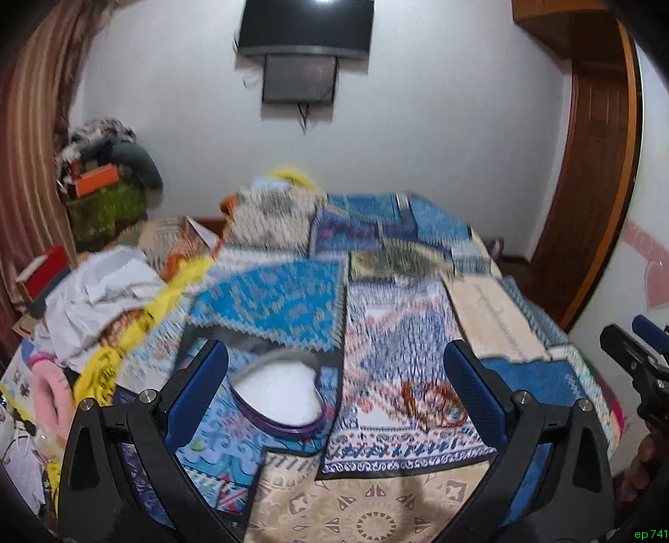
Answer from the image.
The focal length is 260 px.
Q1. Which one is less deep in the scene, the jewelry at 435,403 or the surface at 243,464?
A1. the surface at 243,464

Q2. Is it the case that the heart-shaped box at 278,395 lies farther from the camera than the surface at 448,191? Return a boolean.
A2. false

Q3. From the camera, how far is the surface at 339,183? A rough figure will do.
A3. 60 in

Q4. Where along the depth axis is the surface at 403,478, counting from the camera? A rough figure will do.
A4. 6 in

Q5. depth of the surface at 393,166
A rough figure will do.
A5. 58 in

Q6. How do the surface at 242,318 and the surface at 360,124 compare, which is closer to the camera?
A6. the surface at 242,318

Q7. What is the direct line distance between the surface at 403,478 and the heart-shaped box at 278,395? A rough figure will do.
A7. 6 in

